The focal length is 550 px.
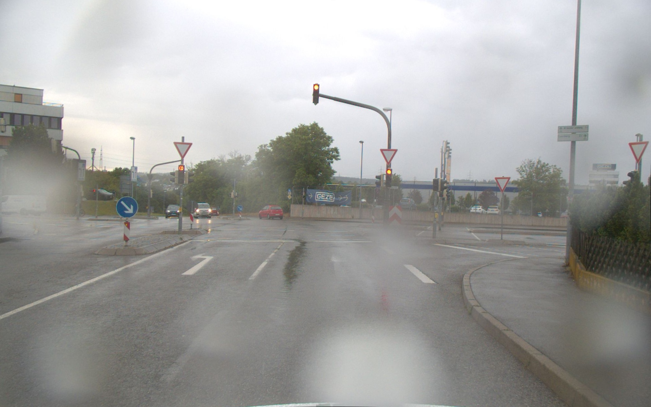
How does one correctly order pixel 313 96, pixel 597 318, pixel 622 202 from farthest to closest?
pixel 313 96 > pixel 622 202 > pixel 597 318

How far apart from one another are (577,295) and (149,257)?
11.5 m

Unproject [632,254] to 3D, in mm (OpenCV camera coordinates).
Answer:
(4301, 731, 7794)

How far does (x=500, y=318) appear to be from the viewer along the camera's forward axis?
6841 mm

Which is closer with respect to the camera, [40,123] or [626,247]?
[626,247]

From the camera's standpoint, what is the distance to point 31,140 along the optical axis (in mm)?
73111

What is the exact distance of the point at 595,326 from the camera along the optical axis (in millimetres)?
6451

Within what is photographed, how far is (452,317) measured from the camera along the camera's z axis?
743 centimetres

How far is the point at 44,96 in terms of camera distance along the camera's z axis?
79.3 m

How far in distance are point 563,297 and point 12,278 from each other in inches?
395

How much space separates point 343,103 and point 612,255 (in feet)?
58.6

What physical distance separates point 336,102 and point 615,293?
18.4 meters

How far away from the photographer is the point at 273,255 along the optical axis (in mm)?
15714

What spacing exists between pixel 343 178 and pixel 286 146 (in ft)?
153

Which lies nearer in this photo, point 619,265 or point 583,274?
point 619,265

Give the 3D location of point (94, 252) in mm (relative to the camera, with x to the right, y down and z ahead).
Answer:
(-6763, 1427, 15693)

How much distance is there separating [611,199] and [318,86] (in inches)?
679

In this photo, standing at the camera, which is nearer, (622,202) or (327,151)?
(622,202)

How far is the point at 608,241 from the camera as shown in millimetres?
9058

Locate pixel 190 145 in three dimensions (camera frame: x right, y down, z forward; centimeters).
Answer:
(-638, -235, 2487)

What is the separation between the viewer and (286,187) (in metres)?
70.4

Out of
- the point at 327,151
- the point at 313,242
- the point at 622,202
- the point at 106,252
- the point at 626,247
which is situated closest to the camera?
the point at 626,247

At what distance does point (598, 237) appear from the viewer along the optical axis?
9.68m
